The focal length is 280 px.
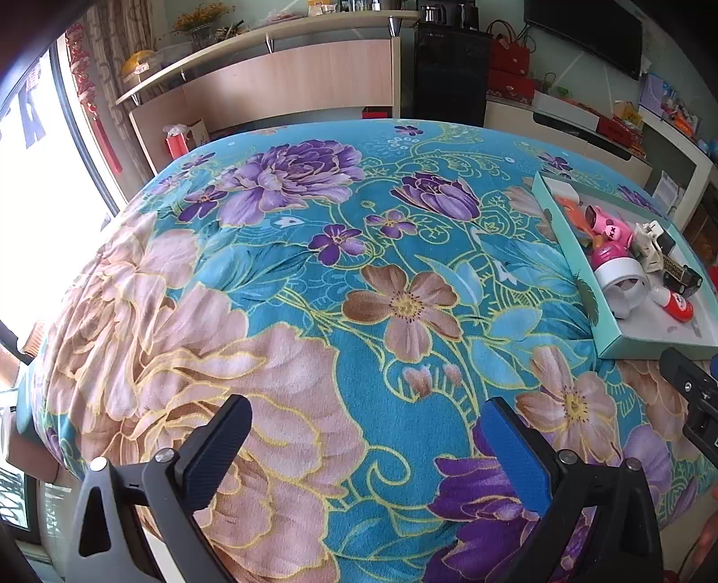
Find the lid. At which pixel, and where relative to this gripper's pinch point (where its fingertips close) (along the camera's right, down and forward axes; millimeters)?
(579, 269), offset (177, -73, 43)

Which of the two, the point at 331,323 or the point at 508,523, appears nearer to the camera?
the point at 508,523

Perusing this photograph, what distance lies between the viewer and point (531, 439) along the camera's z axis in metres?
0.072

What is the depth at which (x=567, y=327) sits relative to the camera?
15.9 centimetres

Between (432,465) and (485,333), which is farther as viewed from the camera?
(485,333)

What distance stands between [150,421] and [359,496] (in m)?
0.147

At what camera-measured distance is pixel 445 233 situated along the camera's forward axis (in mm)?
218

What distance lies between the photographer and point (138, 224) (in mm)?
254

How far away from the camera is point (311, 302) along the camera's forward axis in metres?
0.179

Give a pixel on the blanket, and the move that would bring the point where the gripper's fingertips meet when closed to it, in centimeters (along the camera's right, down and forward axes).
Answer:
[314, 269], offset (-3.6, -6.9, 6.6)

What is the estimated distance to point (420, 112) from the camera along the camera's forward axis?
100.0 cm

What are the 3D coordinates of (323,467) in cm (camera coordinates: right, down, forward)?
(-2.1, 7.7, 12.5)

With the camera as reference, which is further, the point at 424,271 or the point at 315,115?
the point at 315,115

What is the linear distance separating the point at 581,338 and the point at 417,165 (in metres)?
0.254

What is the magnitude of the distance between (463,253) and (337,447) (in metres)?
0.166

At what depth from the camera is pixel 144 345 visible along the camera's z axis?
0.169m

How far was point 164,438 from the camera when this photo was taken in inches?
5.16

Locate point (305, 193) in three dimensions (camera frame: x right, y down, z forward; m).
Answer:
(-0.062, -0.129, 0.264)

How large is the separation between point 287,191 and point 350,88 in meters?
1.275
